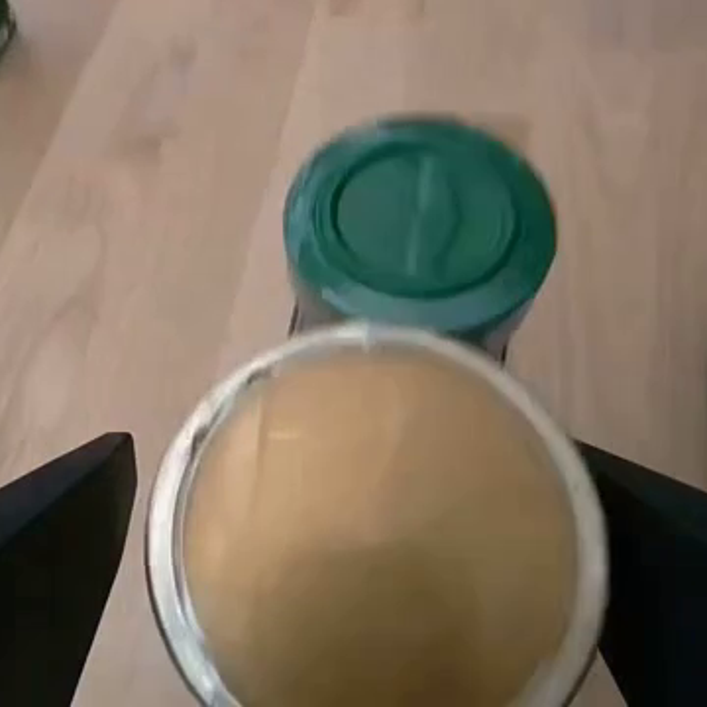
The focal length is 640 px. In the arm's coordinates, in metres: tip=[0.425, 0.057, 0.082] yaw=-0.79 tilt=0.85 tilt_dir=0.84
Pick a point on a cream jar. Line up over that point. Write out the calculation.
Cream jar: pixel (376, 521)
Where the gripper would land: (330, 470)
Gap right in the image ≈ 0.005 m
Gap up in the image ≈ -0.015 m
Image right, in the arm's axes = (cos(yaw), sin(yaw)) = (cos(-0.79), sin(-0.79)) = (0.704, -0.710)
Image up, in the arm's axes = (-sin(yaw), cos(yaw)) = (0.710, 0.704)
Move = gap right × image right + gap up × image up = 0.005 × (0.704, -0.710) + (-0.015) × (0.710, 0.704) = (-0.007, -0.014) m
Target = tip + move = (0.425, 0.057) + (-0.007, -0.014) = (0.418, 0.043) m
Length of the move = √((-0.007)² + (-0.014)²) = 0.016 m
Already lined up (within 0.02 m)? 0.016 < 0.02, so yes
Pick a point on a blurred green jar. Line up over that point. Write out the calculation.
Blurred green jar: pixel (419, 222)
Where the gripper would land: (330, 470)
Gap right in the image ≈ 0.015 m
Gap up in the image ≈ 0.033 m
Image right, in the arm's axes = (cos(yaw), sin(yaw)) = (cos(-0.79), sin(-0.79)) = (0.704, -0.710)
Image up, in the arm's axes = (-sin(yaw), cos(yaw)) = (0.710, 0.704)
Move = gap right × image right + gap up × image up = 0.015 × (0.704, -0.710) + 0.033 × (0.710, 0.704) = (0.034, 0.013) m
Target = tip + move = (0.425, 0.057) + (0.034, 0.013) = (0.459, 0.070) m
Length of the move = √(0.034² + 0.013²) = 0.036 m
Already lined up (within 0.02 m)? 0.036 ≥ 0.02, so no
